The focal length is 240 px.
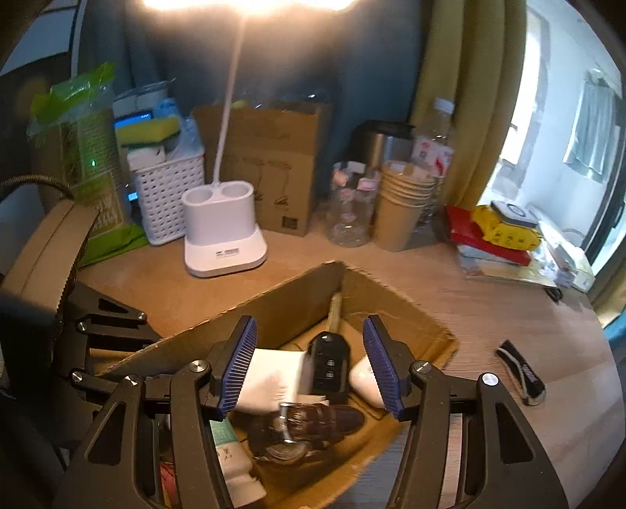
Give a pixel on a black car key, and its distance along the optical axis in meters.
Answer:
(329, 360), 0.168 meters

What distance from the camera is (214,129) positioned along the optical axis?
0.25 meters

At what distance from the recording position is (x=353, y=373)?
16.7 centimetres

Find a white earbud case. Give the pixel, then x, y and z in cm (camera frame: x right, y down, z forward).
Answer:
(362, 382), at (4.0, 9.4, 16.0)

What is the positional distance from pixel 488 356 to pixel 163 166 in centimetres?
43.7

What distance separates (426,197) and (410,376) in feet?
0.85

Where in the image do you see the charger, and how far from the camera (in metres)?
[274, 378], 0.137 metres

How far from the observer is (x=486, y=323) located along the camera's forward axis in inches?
9.24

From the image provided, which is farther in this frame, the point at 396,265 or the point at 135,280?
the point at 396,265

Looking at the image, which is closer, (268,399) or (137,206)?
(268,399)

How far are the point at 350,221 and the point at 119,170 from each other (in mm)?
322

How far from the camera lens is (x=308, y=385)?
0.15 metres

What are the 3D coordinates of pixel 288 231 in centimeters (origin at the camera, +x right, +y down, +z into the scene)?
(-2.9, -3.5, 34.0)

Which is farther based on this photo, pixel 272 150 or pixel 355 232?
pixel 355 232

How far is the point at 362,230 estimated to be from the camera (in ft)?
1.03

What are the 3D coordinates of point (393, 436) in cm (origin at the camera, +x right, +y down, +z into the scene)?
(4.2, 9.0, 9.1)

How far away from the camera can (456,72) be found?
9.25 inches

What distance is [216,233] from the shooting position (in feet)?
0.92

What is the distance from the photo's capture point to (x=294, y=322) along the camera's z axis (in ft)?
0.67

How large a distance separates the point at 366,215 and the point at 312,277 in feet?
0.48
